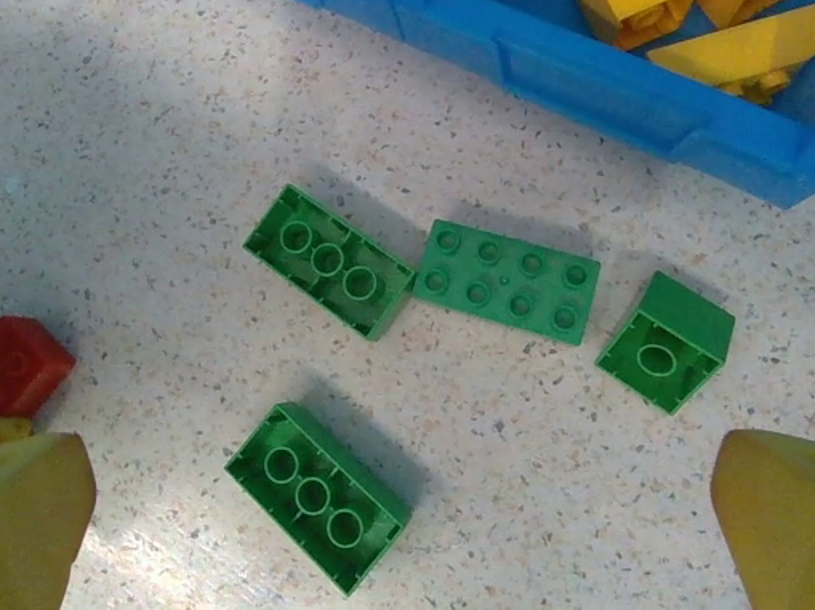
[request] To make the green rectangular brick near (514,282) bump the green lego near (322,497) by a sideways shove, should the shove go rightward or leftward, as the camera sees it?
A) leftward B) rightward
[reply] A
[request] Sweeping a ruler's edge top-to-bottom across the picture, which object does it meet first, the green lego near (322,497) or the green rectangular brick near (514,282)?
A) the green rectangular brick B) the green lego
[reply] A
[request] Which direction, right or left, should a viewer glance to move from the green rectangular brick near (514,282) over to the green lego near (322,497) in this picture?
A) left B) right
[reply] A
